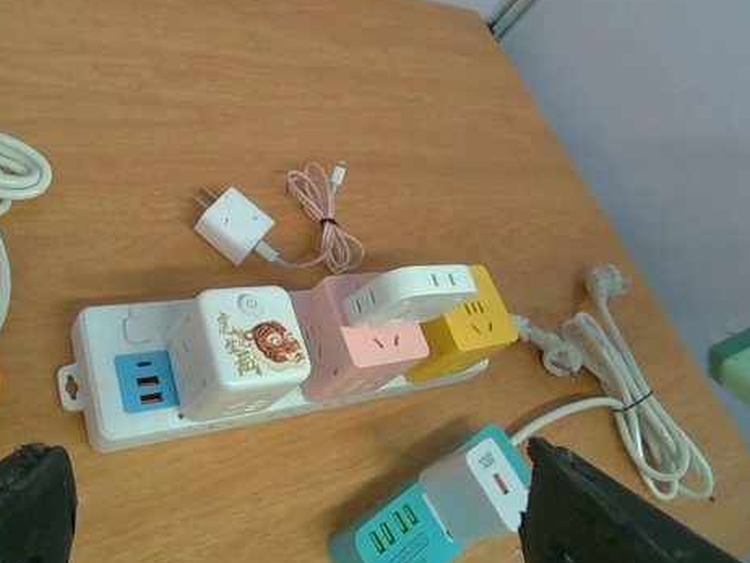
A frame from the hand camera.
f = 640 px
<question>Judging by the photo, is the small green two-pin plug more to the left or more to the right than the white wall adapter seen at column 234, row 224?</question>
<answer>right</answer>
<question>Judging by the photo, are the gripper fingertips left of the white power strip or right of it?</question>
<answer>right</answer>
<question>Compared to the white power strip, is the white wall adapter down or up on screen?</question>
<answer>up</answer>
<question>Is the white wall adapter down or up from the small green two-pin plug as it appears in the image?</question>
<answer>up</answer>
